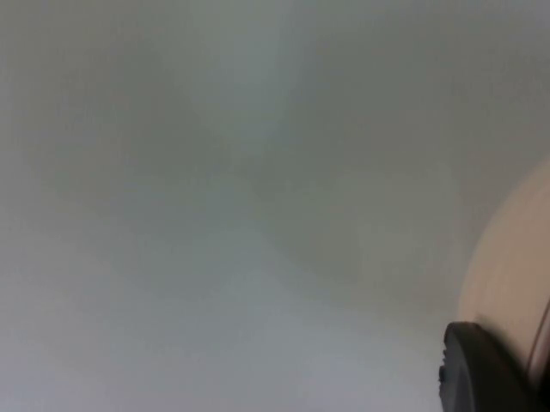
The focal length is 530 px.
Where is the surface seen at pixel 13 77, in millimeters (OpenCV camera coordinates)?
(-94, -49, 189)

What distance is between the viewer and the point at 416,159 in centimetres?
21.1

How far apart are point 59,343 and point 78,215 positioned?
0.167 feet

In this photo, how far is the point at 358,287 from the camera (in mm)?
216

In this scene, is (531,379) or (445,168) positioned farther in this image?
(445,168)

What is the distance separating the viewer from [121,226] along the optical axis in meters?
0.202

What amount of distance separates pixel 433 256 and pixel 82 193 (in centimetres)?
14.0

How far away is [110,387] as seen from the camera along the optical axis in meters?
0.210

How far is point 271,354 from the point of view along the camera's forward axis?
0.216 m

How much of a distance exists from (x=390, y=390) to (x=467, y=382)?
13.6 cm

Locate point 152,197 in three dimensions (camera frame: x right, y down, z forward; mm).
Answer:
(-48, -7, 201)

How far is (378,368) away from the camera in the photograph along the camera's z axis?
8.77 inches

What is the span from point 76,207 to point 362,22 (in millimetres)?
128

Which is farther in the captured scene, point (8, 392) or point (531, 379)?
point (8, 392)

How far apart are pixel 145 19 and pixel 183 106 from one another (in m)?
0.033

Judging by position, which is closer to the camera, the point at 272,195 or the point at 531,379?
the point at 531,379

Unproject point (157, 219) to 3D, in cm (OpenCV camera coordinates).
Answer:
(-4.6, 0.1, 20.3)

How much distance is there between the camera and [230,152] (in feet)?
0.663

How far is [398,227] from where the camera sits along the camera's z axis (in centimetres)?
21.4

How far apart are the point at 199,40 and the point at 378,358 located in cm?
14.6

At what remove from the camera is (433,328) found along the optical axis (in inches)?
8.76
